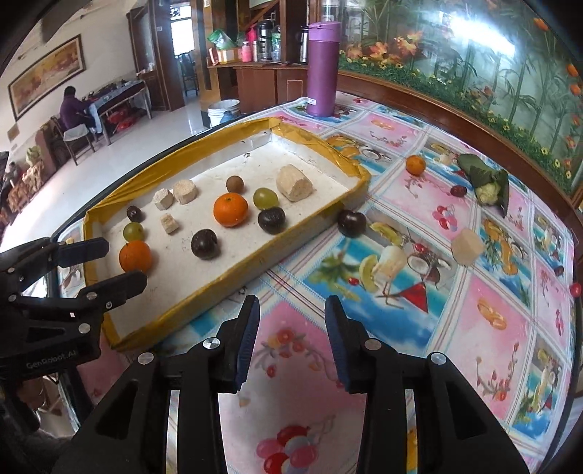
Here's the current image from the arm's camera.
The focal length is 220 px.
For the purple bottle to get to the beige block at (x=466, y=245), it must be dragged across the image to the right.
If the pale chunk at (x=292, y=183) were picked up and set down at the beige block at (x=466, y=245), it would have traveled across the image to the right.
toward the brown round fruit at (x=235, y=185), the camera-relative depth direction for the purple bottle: closer
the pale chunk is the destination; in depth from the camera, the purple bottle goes closer
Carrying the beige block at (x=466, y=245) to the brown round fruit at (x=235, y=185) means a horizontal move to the left in the frame.
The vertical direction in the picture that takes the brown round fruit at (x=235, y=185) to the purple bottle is up.
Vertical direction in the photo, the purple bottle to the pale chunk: down.
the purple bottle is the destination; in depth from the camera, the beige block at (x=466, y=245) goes farther
